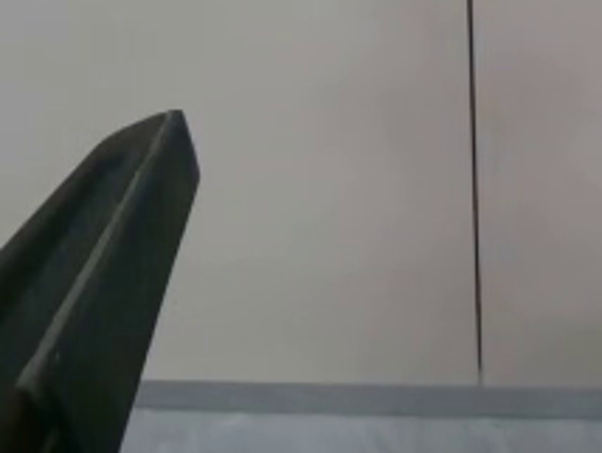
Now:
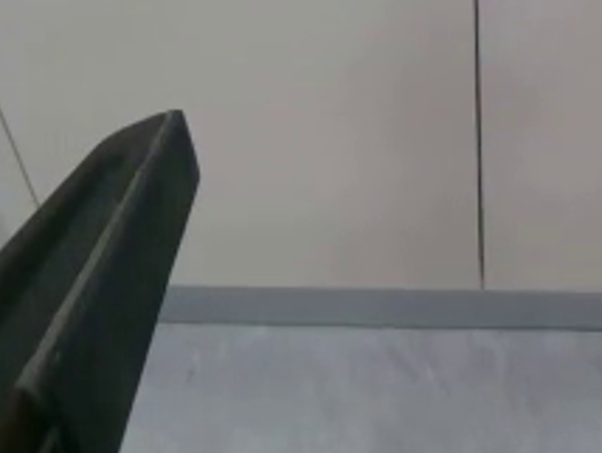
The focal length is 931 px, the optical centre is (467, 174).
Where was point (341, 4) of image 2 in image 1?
[316, 86]
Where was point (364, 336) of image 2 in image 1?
[350, 426]
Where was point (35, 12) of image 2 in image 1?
out of view
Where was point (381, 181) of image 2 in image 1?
[365, 274]
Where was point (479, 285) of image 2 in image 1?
[477, 381]
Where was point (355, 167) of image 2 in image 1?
[336, 260]
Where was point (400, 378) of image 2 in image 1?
out of view
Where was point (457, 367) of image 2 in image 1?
out of view
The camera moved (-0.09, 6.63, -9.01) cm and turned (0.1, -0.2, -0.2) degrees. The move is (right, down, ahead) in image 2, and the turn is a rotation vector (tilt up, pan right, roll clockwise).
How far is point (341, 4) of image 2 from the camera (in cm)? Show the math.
Same point in image 1: (316, 86)
Lens distortion: small
Without the rotation = (316, 86) rotated by (-0.1, 0.2, 0.2) degrees = (320, 87)
Disparity in y = 87 - 4 = 83 px
Pixels from centre = 87 - 174 = -87 px
Depth = (focal length × move down - pixels from centre × move ahead) / disparity = (931 × 6.63 - (-87) × (-9.01)) / 83 = (6172.53 - 783.87) / 83 = 5388.66 / 83 = 64.9 cm
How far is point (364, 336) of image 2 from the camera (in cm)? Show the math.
Same point in image 1: (350, 426)
Lens distortion: small
Without the rotation = (350, 426) rotated by (-0.1, 0.2, 0.2) degrees = (352, 427)
Disparity in y = 427 - 336 = 91 px
Pixels from centre = 427 - 174 = 253 px
Depth = (focal length × move down - pixels from centre × move ahead) / disparity = (931 × 6.63 - 253 × (-9.01)) / 91 = (6172.53 - (-2279.53)) / 91 = 8452.06 / 91 = 92.9 cm
